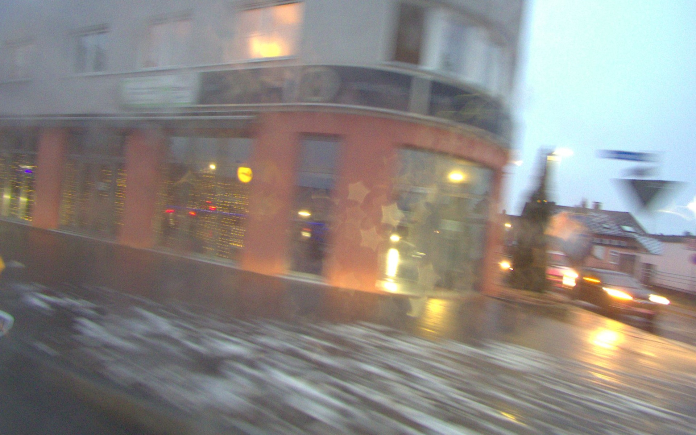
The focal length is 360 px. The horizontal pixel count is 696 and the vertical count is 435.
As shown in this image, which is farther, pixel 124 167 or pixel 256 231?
pixel 124 167

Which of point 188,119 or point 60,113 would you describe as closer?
point 188,119

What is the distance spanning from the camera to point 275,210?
741 centimetres

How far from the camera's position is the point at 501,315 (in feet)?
22.8

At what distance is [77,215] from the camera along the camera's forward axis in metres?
10.2

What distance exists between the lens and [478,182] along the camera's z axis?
26.3 feet

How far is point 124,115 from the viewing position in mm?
9154

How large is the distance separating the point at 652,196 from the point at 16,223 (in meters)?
16.6

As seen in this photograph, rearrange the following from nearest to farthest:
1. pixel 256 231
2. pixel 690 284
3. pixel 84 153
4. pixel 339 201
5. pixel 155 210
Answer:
1. pixel 339 201
2. pixel 256 231
3. pixel 155 210
4. pixel 84 153
5. pixel 690 284

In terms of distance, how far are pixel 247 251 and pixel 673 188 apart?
26.8 ft

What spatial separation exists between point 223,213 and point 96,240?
159 inches

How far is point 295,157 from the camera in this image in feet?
23.8

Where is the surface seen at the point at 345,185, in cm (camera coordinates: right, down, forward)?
(-8, -78, 698)

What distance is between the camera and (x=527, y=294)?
8.99 metres

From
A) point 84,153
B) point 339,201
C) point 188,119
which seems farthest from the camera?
point 84,153

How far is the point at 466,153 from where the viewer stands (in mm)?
7534

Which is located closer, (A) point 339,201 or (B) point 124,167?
(A) point 339,201

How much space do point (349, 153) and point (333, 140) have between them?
47 centimetres

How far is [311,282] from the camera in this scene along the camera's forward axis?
7062 mm

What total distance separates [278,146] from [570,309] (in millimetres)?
7456

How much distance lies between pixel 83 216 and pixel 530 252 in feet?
40.9

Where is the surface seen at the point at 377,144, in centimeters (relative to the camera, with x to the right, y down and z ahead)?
(54, -154, 695)

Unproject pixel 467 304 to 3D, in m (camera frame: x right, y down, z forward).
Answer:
(2.45, 1.54, 7.44)
